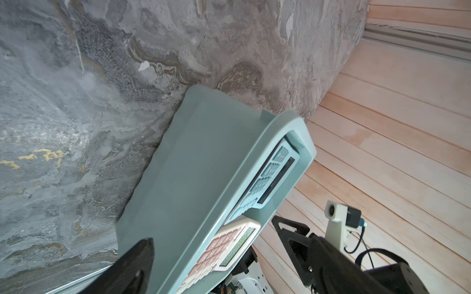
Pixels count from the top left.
<question>What is the remaining forward travel for the fingers to reach the light teal storage box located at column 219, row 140, in mm? Roughly is fine.</question>
<answer>around 79 mm</answer>
<question>Give me the in-plane correction for aiming the gripper at the light teal storage box. Measure in mm. Roughly is fine.</question>
<answer>left by 11 mm and up by 26 mm</answer>
